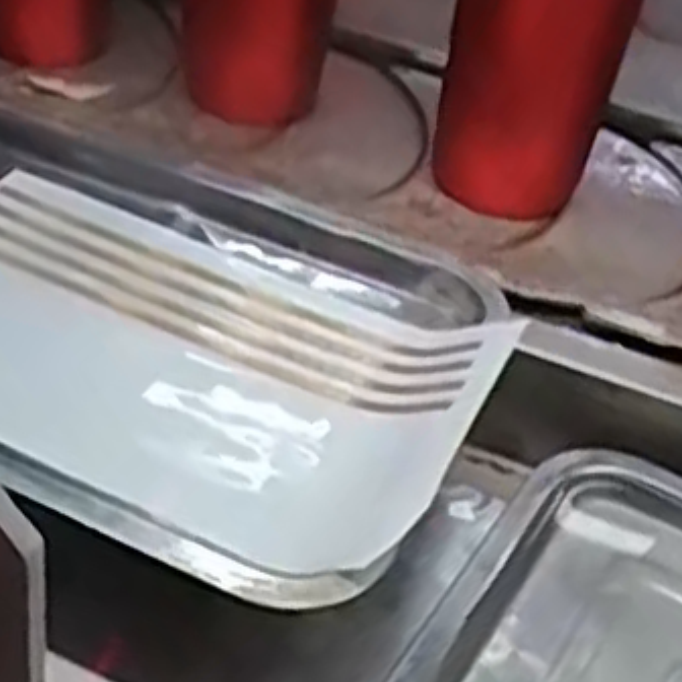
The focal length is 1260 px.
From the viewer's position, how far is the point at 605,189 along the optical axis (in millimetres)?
686

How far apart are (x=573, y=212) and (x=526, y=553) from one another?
0.230 m

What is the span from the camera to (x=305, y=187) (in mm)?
668

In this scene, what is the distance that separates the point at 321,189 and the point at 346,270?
0.118 m

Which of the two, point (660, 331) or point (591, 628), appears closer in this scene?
point (591, 628)

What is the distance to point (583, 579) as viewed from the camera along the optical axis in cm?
50.7

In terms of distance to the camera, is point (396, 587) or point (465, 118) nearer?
point (396, 587)

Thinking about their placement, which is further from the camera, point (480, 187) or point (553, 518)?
point (480, 187)

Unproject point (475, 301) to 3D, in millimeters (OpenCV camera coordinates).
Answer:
(57, -17, 545)

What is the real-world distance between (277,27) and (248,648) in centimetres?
36.8

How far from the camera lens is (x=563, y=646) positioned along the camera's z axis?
483mm

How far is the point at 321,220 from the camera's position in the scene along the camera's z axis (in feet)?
1.876

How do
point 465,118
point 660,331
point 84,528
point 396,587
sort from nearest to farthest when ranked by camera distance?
point 84,528
point 396,587
point 660,331
point 465,118

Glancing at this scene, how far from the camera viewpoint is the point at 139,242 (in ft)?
1.840

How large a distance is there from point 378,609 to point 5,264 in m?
0.213

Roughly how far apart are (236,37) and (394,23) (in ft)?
0.518

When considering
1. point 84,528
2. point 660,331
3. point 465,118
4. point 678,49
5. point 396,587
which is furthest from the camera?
point 678,49

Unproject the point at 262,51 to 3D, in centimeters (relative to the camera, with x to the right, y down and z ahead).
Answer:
(-4.4, -16.2, 69.8)

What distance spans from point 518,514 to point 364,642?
0.091 metres

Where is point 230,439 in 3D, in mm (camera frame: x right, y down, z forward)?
(-41, 36, 467)

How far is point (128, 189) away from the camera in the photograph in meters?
0.584

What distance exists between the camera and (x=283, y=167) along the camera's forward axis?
676 mm

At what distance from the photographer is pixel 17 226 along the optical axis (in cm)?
56.2
